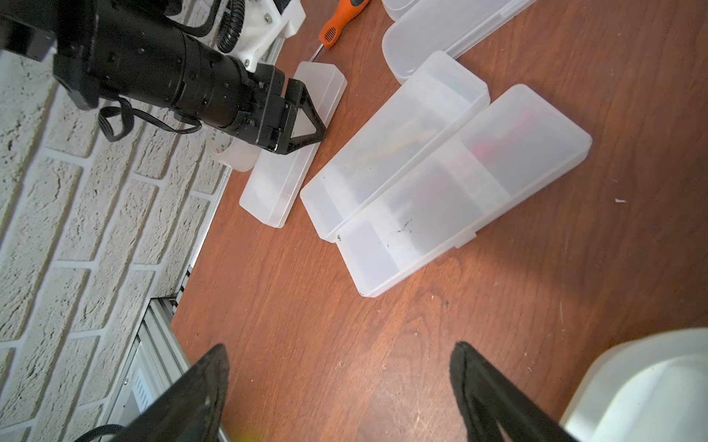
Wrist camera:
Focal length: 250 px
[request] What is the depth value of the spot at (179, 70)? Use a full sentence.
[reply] From where the picture was taken, the spot at (179, 70) is about 19.3 cm away.
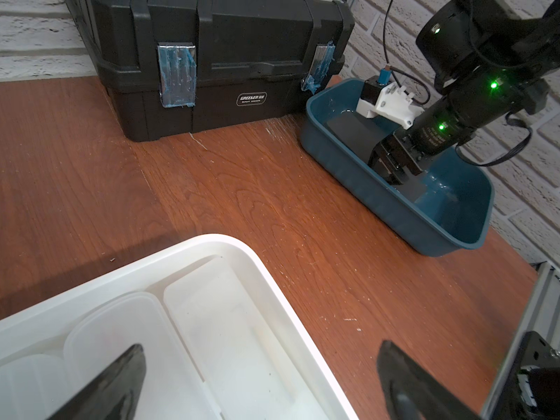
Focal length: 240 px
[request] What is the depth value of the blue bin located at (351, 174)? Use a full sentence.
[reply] From where the picture was taken, the blue bin located at (351, 174) is about 41.6 cm away.
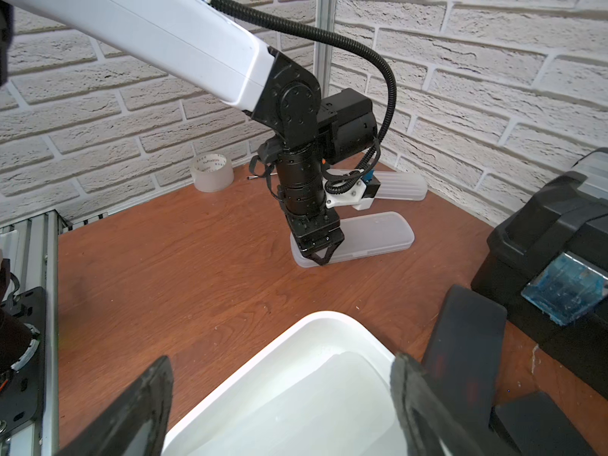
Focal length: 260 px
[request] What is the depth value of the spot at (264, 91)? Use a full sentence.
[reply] From where the picture was taken, the spot at (264, 91) is about 22.6 cm away.
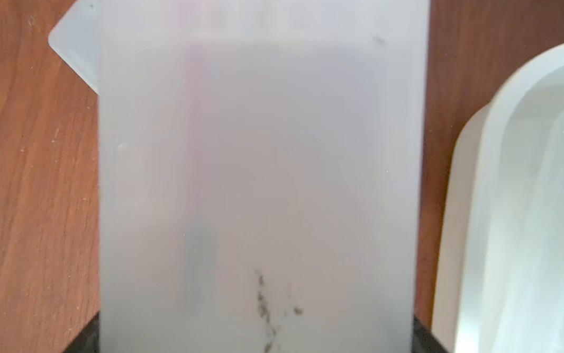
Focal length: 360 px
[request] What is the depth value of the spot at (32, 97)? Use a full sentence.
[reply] From where the picture was taken, the spot at (32, 97) is about 23.5 cm away.
